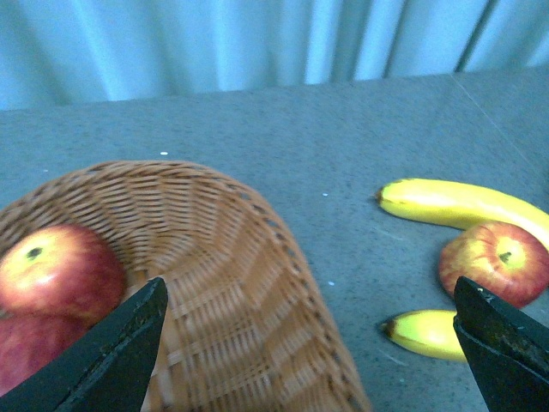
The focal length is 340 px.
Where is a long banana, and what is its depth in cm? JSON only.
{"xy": [458, 205], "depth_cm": 30.8}
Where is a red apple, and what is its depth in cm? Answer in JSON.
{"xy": [63, 270], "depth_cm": 20.8}
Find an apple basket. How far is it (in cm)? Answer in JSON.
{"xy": [250, 342], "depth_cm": 24.5}
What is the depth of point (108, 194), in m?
0.27
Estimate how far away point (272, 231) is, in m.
0.24
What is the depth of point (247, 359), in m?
0.24
